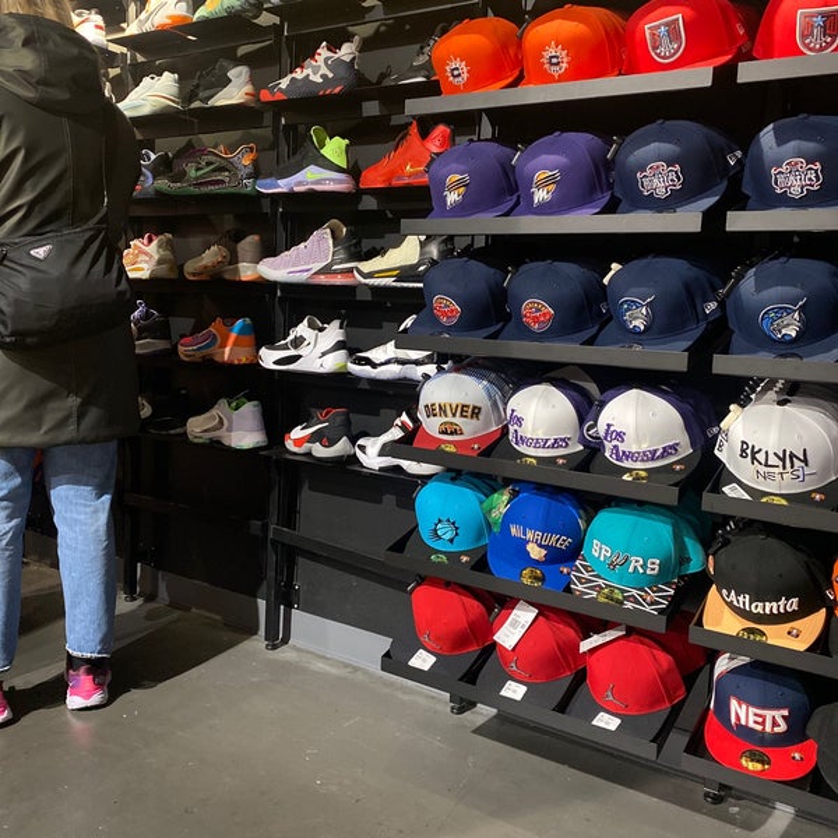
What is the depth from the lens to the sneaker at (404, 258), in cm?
250.6
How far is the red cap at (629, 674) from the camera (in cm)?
208.2
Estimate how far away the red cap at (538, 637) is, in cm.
221.3
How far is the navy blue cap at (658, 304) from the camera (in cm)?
190.0
